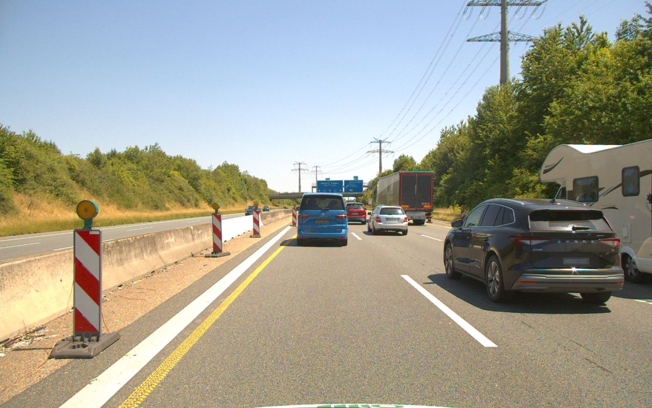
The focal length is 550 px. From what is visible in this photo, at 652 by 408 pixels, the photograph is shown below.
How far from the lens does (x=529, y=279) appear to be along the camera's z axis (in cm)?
778

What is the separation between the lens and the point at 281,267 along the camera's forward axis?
13.1 m

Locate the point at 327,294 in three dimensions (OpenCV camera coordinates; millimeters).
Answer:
(-61, 1521, 9311)

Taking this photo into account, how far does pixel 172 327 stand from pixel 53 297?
1955 mm

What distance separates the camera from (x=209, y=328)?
663 cm

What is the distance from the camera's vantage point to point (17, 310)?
6489mm

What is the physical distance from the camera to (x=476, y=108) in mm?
69000

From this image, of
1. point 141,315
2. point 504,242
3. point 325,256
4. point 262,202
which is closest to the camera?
point 141,315

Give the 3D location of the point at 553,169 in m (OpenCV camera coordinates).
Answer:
(6.09, -0.81, 15.04)

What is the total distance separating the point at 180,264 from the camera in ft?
45.5

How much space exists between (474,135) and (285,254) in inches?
2214

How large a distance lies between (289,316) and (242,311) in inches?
29.8

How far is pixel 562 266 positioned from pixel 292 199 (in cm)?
2997

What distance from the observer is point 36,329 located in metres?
6.59

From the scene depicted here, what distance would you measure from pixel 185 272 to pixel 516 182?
34972 millimetres

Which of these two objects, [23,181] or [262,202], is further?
[23,181]

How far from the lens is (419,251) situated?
17.8 meters

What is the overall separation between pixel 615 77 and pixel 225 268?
89.5 ft

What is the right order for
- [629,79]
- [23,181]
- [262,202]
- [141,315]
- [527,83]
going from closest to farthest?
[141,315] < [262,202] < [629,79] < [527,83] < [23,181]

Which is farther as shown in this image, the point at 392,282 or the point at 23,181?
the point at 23,181

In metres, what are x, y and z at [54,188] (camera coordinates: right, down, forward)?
(-28.48, -1.19, 56.48)

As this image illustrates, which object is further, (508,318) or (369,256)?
(369,256)

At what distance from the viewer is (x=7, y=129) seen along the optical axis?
62.2m
